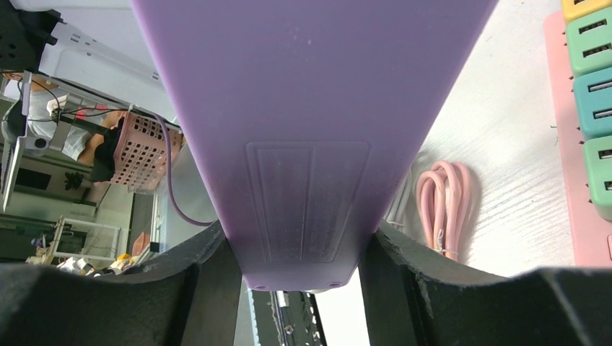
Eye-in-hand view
Measured from the camera, the spot at pixel [535, 20] is 289mm away.
The z-distance from the camera to the spot at pixel [442, 101] is 63mm.
The depth of the spot at pixel [502, 251] minus the depth of the spot at pixel [250, 242] comes out to 147mm.
